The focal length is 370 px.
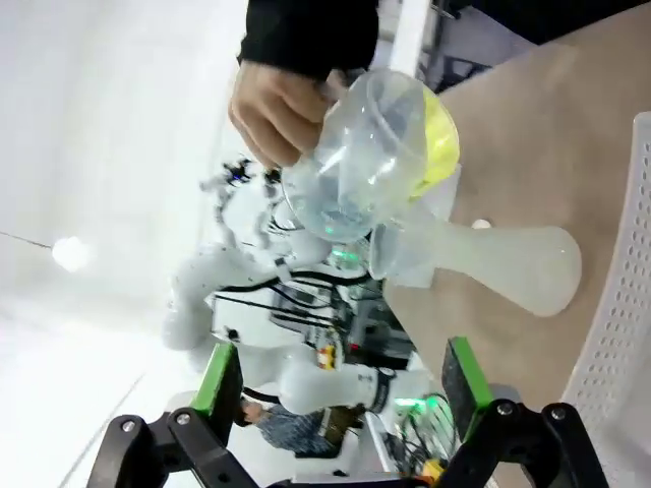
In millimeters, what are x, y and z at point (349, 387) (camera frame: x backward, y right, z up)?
(-875, 54, -344)

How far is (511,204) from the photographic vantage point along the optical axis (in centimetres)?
50.9

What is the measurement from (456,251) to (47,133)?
18.618 ft

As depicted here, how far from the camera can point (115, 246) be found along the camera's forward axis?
456.6 cm

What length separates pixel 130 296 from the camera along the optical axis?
4.775 meters

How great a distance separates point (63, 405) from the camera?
8.607 feet

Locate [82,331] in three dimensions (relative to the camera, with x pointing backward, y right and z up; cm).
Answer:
(-404.0, -322.6, -108.4)

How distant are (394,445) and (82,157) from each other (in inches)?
204.07

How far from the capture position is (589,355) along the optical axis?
0.746 feet

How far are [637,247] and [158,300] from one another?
5362 mm

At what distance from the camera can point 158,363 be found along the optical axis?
396.9cm

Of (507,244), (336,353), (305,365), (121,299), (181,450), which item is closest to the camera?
(181,450)

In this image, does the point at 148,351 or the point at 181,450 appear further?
the point at 148,351

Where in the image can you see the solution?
[439,142]

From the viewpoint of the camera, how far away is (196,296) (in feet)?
2.732

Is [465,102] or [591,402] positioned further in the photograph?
[465,102]

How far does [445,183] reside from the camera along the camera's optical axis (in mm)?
706

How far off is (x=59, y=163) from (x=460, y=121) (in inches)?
211.53
